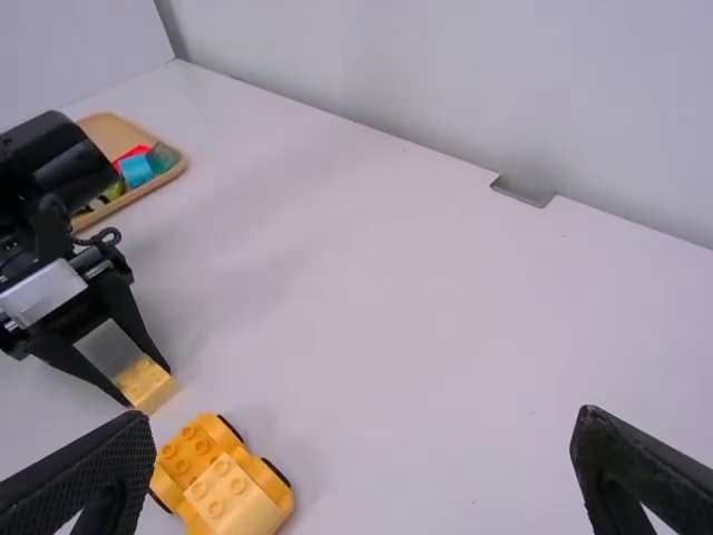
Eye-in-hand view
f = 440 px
end effector approach offset of the dark wheel seen at [265, 461]	12.5 cm
the dark wheel seen at [265, 461] in-plane TCP correction	6.0 cm to the left; 15.5 cm down
the yellow car side relative to gripper (left/right)	left
approach-axis distance from fingertips to the yellow car	10.1 cm
